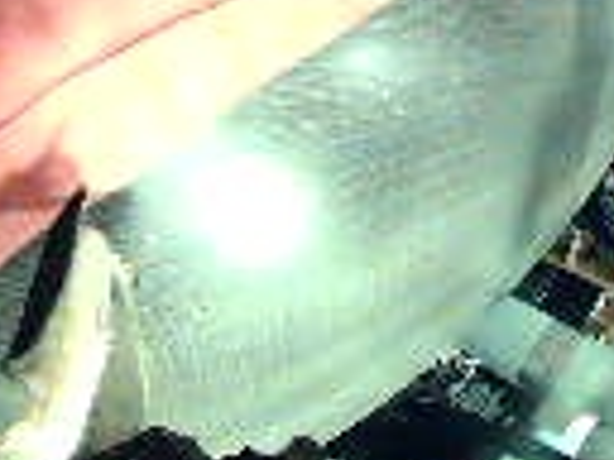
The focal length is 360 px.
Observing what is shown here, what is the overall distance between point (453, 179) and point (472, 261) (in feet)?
0.27

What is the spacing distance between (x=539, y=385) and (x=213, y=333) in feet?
1.30

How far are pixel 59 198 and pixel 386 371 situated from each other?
219 mm

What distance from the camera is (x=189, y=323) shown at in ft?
0.43

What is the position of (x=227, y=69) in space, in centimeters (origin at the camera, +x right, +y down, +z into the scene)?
(-2.2, -4.3, 9.1)

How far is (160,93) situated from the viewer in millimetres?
84

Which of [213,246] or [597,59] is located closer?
[213,246]

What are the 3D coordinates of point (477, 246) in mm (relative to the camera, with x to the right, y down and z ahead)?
(117, 15, 240)

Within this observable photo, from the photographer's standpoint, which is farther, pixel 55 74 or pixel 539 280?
pixel 539 280

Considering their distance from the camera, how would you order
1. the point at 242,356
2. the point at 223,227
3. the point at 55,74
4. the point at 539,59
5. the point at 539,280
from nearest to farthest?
the point at 55,74 < the point at 223,227 < the point at 242,356 < the point at 539,59 < the point at 539,280

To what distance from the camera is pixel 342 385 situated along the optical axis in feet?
0.70

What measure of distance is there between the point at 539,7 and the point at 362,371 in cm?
25.7

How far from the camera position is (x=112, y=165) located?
86 mm

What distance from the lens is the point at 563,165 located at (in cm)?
29.9

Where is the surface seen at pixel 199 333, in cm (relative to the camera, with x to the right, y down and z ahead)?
(-4.0, 4.0, 13.4)

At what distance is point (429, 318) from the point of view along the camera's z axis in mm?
240

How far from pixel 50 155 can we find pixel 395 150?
0.13 meters

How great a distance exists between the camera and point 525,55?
0.616 feet

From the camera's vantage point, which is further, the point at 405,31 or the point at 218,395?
the point at 218,395

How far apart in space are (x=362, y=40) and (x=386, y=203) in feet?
0.24

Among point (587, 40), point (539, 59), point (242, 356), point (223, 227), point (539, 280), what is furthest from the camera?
point (539, 280)

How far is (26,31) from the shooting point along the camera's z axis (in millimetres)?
57

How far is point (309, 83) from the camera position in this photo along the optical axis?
0.12 meters
